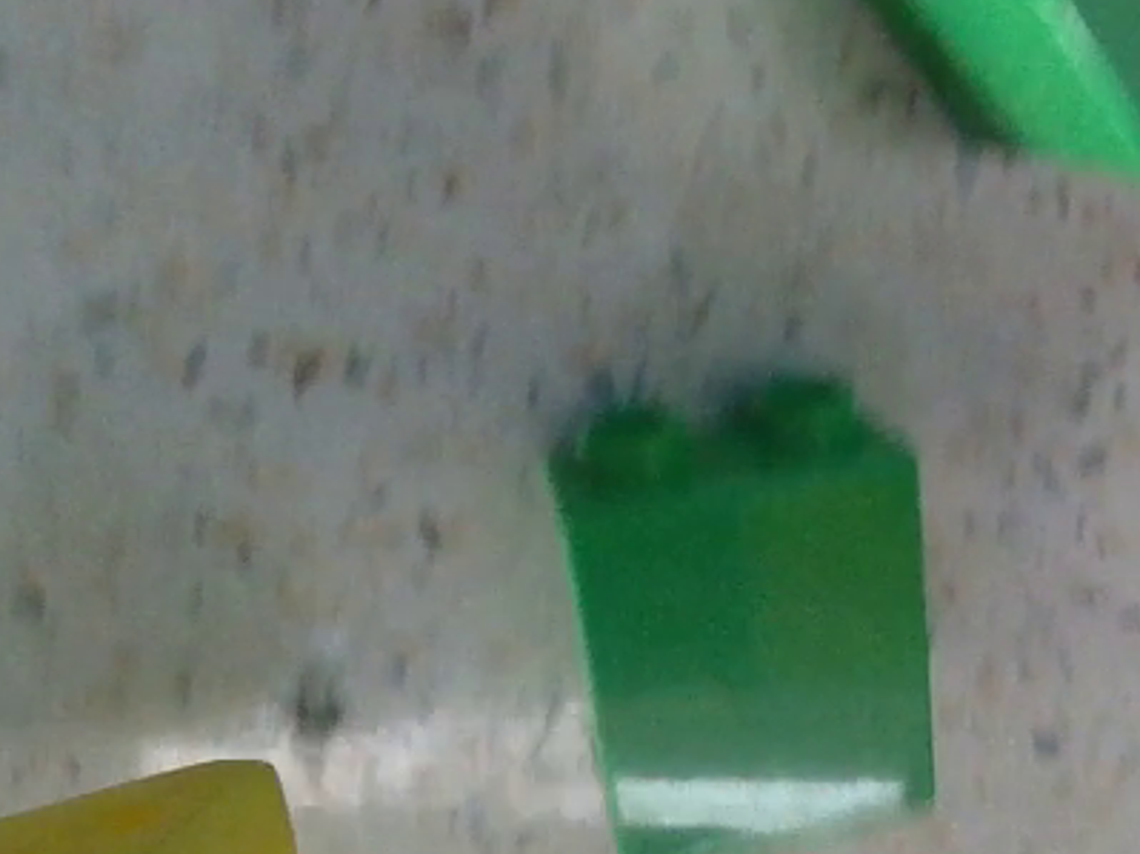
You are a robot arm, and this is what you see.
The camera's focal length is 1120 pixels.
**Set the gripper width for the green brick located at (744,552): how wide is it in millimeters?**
30 mm

